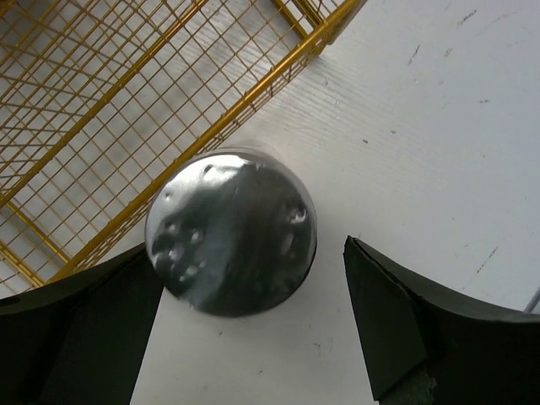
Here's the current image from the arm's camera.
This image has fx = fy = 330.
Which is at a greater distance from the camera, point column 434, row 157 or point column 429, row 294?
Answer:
point column 434, row 157
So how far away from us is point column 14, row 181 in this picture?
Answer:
25.0 cm
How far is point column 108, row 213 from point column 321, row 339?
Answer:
20.3 cm
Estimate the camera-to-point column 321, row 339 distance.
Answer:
28.3 cm
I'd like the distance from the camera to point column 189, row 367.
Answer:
28.7 cm
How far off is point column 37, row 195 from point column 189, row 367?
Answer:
18.8 cm
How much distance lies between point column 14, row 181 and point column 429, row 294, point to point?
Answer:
29.2 cm
